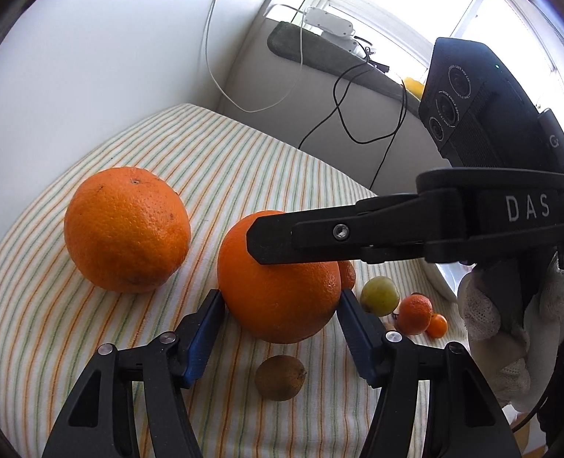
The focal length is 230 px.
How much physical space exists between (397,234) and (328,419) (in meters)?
0.118

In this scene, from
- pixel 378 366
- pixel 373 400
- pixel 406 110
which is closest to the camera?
pixel 378 366

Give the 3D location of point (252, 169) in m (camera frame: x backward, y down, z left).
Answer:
(-0.236, -0.064, 0.031)

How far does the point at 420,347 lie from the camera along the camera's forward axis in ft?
0.223

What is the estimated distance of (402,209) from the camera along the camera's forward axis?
5.9 centimetres

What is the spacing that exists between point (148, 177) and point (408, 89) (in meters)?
0.666

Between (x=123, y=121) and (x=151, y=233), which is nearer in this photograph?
(x=151, y=233)

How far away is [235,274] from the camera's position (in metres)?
0.101

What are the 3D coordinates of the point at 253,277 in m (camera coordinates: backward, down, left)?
(-0.097, 0.021, 0.012)

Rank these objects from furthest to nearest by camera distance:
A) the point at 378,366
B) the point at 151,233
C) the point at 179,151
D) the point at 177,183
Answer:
the point at 179,151 → the point at 177,183 → the point at 151,233 → the point at 378,366

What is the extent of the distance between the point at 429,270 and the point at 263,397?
24.6cm

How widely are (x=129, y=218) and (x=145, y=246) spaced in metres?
0.014

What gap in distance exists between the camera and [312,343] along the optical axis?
0.435ft

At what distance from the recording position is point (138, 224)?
84 millimetres

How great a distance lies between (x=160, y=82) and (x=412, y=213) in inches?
11.85

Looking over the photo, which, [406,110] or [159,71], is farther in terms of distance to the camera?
[406,110]

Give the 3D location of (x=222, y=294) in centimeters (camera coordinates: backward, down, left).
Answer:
(-11.0, 3.3, 3.0)

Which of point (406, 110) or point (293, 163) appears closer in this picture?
point (293, 163)

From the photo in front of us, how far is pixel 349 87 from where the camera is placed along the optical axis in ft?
1.303

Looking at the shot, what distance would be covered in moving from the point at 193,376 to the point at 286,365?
5.1 cm

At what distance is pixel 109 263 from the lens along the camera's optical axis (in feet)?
0.246

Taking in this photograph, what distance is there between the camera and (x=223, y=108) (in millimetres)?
466

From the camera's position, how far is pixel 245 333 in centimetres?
12.0
